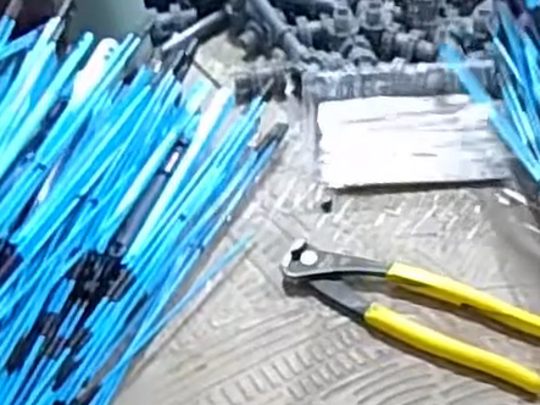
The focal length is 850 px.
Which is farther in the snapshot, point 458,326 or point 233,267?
point 233,267

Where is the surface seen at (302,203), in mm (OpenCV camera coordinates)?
(22, 1, 563)

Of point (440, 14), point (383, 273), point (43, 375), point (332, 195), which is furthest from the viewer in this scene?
point (440, 14)

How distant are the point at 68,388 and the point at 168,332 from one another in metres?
0.068

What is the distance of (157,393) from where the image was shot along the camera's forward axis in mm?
475

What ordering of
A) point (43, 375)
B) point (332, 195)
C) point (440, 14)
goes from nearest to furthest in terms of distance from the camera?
point (43, 375) → point (332, 195) → point (440, 14)

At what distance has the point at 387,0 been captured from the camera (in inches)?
25.68

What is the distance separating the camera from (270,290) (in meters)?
0.517

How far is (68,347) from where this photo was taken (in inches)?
18.57

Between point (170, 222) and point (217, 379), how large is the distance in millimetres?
109

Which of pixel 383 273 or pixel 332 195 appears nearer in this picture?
pixel 383 273

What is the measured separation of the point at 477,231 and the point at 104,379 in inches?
9.50

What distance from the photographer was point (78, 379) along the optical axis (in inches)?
18.28

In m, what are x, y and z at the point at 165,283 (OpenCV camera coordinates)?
(-0.063, 0.049, 0.515)

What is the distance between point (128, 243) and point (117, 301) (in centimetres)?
4.3

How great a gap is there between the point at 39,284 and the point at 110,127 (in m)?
0.108

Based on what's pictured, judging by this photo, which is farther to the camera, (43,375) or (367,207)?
(367,207)

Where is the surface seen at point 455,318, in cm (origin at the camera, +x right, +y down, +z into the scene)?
(10.6, 6.7, 48.2)

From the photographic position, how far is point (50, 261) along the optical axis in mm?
479

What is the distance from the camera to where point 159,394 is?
474 mm

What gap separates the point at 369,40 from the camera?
0.639 meters

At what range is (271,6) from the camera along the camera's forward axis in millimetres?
651

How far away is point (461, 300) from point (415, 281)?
0.029 m
